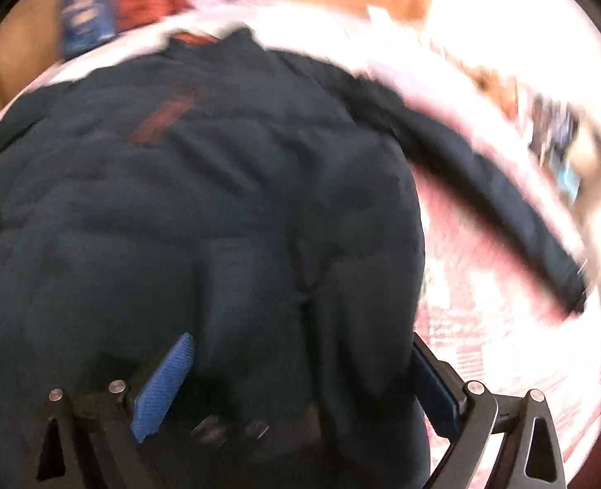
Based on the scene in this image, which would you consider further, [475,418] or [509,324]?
[509,324]

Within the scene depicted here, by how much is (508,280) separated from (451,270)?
122mm

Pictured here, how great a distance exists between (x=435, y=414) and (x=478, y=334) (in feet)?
0.638

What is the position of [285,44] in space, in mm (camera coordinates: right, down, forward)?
(-38, -522, 504)

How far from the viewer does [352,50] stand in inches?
22.66

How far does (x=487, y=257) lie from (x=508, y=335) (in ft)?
0.344

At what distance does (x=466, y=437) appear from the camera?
0.140 ft

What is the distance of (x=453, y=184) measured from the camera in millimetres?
306

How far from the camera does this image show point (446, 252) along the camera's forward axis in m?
0.249

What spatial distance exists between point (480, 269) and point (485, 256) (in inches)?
1.07

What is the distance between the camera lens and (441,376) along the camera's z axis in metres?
0.075

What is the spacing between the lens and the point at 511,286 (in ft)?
0.820

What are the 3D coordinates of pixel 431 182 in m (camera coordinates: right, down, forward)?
(0.175, -0.085, 0.300)

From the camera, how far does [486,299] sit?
9.07 inches

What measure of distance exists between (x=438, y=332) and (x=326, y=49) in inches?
27.48

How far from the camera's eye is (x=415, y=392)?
9.2 centimetres

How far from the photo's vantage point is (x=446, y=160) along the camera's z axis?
9.14 inches

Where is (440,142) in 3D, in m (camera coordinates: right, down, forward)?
(0.151, -0.113, 0.227)

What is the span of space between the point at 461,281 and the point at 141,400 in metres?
0.288
